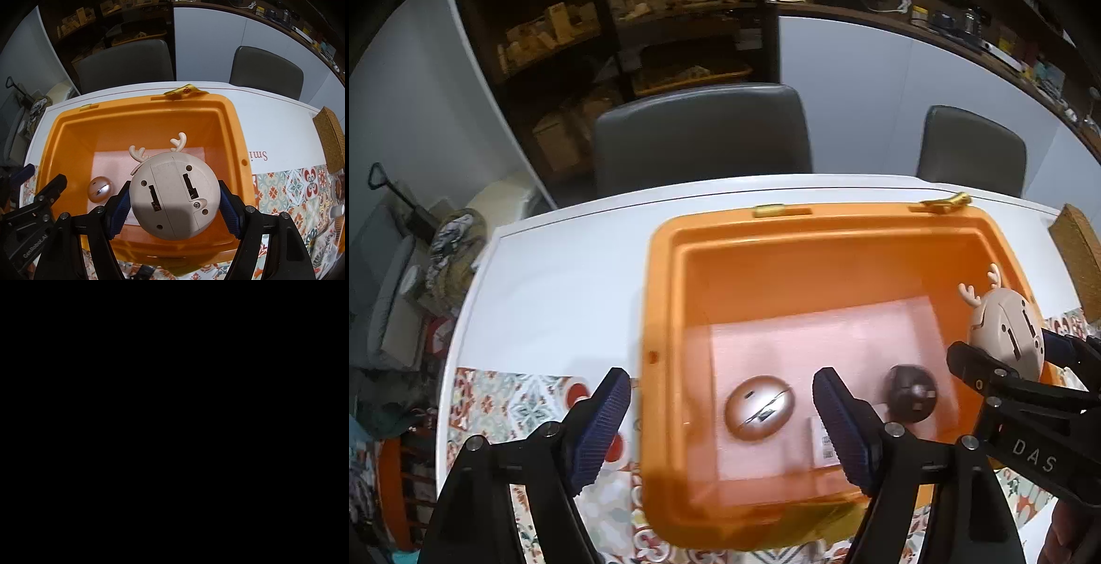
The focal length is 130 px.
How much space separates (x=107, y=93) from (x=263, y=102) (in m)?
0.52

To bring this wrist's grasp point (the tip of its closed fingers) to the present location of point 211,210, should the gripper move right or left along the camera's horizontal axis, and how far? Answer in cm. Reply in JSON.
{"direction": "right", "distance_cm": 2.5}

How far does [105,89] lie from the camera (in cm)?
43.7

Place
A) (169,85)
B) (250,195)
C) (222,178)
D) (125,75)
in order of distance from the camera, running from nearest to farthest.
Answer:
(250,195)
(222,178)
(169,85)
(125,75)

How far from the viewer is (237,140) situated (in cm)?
13.3

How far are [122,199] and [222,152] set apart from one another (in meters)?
0.13

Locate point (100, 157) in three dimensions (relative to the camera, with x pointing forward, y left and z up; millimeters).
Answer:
(276, 173, -20)

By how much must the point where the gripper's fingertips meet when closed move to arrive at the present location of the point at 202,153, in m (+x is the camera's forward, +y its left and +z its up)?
(0.134, -0.055, 0.026)

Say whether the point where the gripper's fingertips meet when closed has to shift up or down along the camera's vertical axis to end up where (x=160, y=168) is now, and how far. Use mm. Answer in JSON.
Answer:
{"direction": "up", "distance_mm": 22}

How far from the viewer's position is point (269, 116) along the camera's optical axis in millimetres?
324

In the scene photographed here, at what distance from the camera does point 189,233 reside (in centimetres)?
8.2

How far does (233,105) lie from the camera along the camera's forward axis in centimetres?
15.4

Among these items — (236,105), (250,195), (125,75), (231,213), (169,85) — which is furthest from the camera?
(125,75)

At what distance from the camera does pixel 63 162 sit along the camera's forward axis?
172 mm

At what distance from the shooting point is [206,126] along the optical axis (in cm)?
19.8

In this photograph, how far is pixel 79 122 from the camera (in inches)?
6.90

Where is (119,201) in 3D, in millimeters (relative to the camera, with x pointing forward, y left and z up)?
(84, 39, -37)

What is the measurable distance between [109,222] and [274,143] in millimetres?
388

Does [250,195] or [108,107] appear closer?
[250,195]

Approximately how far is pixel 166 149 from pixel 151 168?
177 mm

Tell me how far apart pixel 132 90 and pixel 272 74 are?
1.642ft

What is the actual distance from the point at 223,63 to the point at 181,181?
2.810ft

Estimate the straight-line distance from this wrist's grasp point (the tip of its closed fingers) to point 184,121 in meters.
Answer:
0.10

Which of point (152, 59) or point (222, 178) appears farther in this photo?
point (152, 59)

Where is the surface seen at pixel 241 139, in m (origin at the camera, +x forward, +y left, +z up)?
(0.133, -0.074, 0.010)

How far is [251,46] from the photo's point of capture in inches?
20.24

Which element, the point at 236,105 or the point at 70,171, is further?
the point at 236,105
